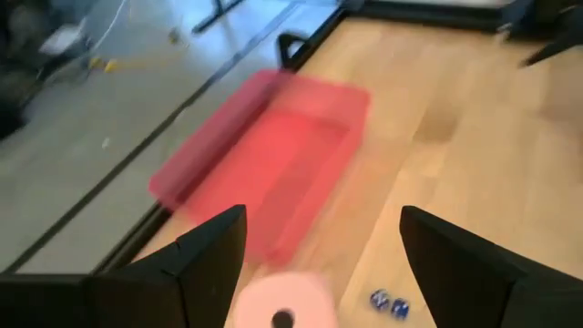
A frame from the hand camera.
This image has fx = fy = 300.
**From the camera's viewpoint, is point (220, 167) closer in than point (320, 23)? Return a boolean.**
True

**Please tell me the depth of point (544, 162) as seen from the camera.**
Looks like 13.9 inches.

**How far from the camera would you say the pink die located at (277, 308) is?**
Its depth is about 8.6 inches.

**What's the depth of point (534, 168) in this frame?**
Depth: 13.9 inches.

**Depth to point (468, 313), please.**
2.8 inches or so.

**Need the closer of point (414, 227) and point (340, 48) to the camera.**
Point (414, 227) is in front.

